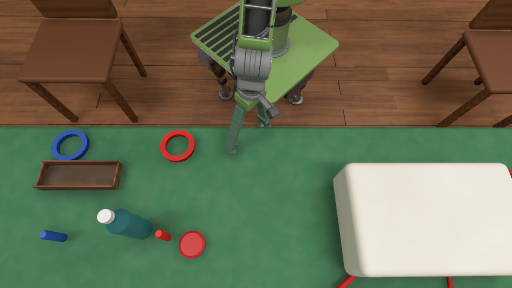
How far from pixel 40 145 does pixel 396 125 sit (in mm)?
1844

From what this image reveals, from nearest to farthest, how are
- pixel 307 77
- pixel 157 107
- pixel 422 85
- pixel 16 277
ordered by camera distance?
pixel 16 277
pixel 307 77
pixel 157 107
pixel 422 85

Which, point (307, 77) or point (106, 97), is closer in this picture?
point (307, 77)

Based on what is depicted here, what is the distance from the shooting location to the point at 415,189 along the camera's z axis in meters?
0.665

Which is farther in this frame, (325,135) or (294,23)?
(294,23)

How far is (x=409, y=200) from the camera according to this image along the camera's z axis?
0.653 meters

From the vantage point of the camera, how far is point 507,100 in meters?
1.867

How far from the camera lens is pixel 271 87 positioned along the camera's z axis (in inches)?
48.77

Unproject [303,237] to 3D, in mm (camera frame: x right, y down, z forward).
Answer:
(131, 258, 745)

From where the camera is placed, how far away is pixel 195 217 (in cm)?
76.1

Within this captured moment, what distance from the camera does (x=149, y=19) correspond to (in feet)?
6.931

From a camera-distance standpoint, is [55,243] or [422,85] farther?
[422,85]

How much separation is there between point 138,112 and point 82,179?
1050mm

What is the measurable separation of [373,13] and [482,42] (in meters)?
0.926

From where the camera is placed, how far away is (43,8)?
1411 mm

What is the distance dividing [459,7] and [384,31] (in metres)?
0.748

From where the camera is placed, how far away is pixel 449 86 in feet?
6.253

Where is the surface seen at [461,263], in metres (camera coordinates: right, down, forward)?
(0.455, 0.264, 0.596)

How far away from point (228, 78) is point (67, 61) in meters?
0.927

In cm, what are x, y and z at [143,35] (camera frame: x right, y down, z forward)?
(-85.2, -82.2, 204.2)

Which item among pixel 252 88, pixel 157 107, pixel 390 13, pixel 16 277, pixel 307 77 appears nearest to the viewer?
pixel 252 88

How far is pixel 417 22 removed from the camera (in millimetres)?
2165

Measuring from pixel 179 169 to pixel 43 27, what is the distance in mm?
1312
